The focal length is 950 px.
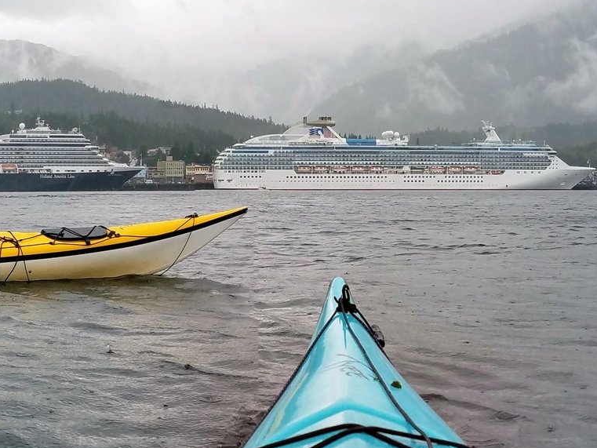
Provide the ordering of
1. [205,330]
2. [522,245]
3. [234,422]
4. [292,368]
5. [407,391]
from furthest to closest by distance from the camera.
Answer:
[522,245]
[205,330]
[292,368]
[234,422]
[407,391]

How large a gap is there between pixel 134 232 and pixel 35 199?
160 ft

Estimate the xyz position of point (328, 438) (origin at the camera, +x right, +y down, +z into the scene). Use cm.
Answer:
(9, 76, 345)

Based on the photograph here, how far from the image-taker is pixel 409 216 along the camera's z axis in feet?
114

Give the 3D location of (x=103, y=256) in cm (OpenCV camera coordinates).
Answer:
(-251, 42, 1201)

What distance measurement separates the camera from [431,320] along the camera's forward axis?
32.2 feet

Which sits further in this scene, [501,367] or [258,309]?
[258,309]

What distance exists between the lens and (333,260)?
16578 millimetres

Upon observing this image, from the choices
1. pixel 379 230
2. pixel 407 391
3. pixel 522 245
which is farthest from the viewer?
pixel 379 230

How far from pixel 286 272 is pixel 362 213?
2312 cm

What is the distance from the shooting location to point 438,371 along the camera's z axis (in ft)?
23.5

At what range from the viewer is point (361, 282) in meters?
13.4

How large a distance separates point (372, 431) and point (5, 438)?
242 cm

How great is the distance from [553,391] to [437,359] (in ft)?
4.06

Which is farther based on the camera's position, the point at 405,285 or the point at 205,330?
the point at 405,285

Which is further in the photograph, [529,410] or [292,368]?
[292,368]

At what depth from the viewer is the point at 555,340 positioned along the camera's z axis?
8.66 metres

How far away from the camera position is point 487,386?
6.68 meters

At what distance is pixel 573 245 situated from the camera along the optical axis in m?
21.1

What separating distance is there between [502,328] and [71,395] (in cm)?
472

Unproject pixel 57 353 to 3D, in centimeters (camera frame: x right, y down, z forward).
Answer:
(-194, 104, 750)

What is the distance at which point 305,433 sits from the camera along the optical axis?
11.8 ft

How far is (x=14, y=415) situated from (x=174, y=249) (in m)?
7.05
